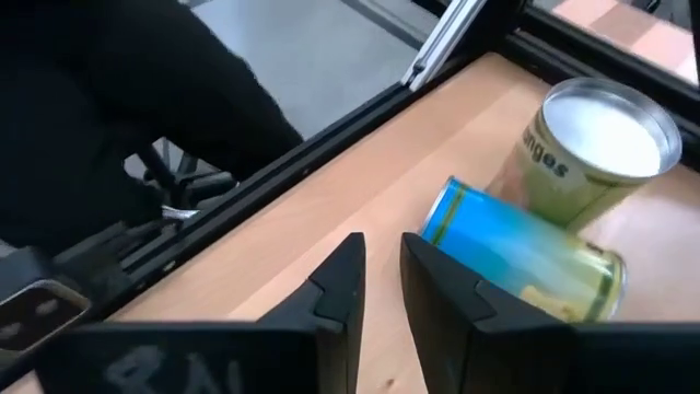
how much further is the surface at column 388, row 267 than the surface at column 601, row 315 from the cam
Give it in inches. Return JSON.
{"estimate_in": 2.9}
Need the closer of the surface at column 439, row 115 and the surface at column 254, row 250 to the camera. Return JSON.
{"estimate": "surface at column 254, row 250"}
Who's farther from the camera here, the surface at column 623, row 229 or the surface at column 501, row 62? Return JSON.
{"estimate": "surface at column 501, row 62"}
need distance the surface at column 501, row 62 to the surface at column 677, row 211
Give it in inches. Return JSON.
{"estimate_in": 7.8}
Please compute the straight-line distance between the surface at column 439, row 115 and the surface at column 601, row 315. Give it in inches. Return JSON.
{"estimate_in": 8.0}
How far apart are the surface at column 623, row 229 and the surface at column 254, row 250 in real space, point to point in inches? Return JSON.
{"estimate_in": 10.6}
